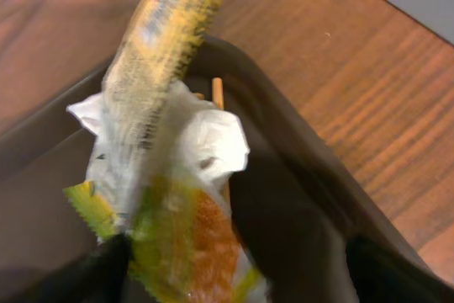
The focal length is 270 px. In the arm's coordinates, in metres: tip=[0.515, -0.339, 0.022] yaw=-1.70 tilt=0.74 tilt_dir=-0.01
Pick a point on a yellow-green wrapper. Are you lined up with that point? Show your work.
Yellow-green wrapper: pixel (170, 214)
Where the gripper would land if lowered straight down: (236, 248)
Gap right in the picture ~ -0.019 m
Gap up in the picture ~ 0.011 m
Picture right, in the arm's axes = (cos(yaw), sin(yaw)) = (cos(-1.70), sin(-1.70)) = (-0.129, -0.992)
Picture up, in the arm's axes = (-sin(yaw), cos(yaw)) = (0.992, -0.129)
Move = gap right * picture right + gap up * picture up = -0.019 * (-0.129, -0.992) + 0.011 * (0.992, -0.129) = (0.013, 0.017) m
Target = tip + move = (0.515, -0.339) + (0.013, 0.017) = (0.528, -0.322) m
Length of the move = sqrt(0.013**2 + 0.017**2) = 0.021 m
Lined up (within 0.02 m)? 0.021 >= 0.02, so no
